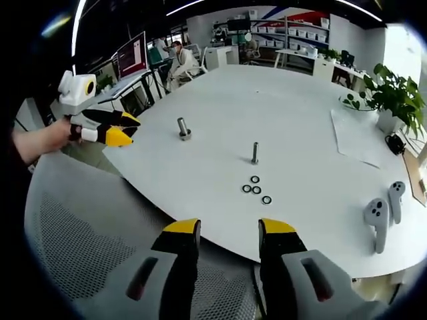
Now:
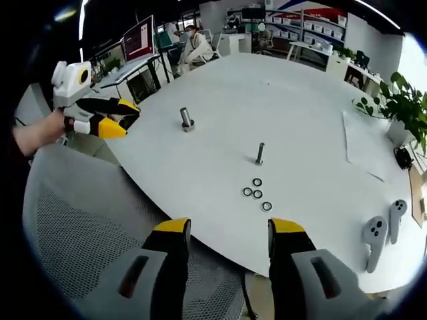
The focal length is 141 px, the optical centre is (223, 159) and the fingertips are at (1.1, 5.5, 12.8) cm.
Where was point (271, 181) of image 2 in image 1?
[269, 177]
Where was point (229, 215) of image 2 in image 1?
[231, 212]
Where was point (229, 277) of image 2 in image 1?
[239, 272]
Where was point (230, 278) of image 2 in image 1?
[240, 273]
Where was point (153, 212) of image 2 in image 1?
[157, 217]
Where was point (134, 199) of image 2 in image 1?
[137, 206]
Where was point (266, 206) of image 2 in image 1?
[266, 199]
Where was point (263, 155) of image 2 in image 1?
[258, 154]
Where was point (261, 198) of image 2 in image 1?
[260, 193]
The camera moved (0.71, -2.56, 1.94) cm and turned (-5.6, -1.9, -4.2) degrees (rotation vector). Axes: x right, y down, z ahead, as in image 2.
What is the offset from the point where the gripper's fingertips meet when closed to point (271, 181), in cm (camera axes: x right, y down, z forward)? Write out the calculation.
Same point in image 1: (269, 177)
Lens distortion: small
Without the rotation = (269, 177) rotated by (5.6, 1.9, 4.2) degrees = (273, 167)
Parallax in y = 167 - 181 = -14 px
Pixels from centre = 167 - 159 = 8 px
Depth = (focal length * move down - pixels from centre * move ahead) / parallax = (141 * (-2.56) - 8 * 1.94) / (-14) = (-360.96 - 15.52) / (-14) = -376.48 / (-14) = 26.9 cm
Right of the camera: about 9.7 cm
Down from the camera: about 4.5 cm
From the fingertips = (right, down, depth) - fingertips = (9.7, 4.5, 26.9) - (1.1, 5.5, 12.8) = (8.6, -1.0, 14.1) cm
Between the fingers? no
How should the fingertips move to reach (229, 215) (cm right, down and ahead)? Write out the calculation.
Same point in image 1: (231, 212)
Lens distortion: small
Without the rotation = (231, 212) rotated by (5.6, 1.9, 4.2) degrees = (232, 197)
Parallax in y = 197 - 215 = -18 px
Pixels from centre = 197 - 159 = 38 px
Depth = (focal length * move down - pixels from centre * move ahead) / parallax = (141 * (-2.56) - 38 * 1.94) / (-18) = (-360.96 - 73.72) / (-18) = -434.68 / (-18) = 24.1 cm
Right of the camera: about 1.0 cm
Down from the camera: about 10.3 cm
From the fingertips = (right, down, depth) - fingertips = (1.0, 10.3, 24.1) - (1.1, 5.5, 12.8) = (-0.1, 4.8, 11.3) cm
Between the fingers? no
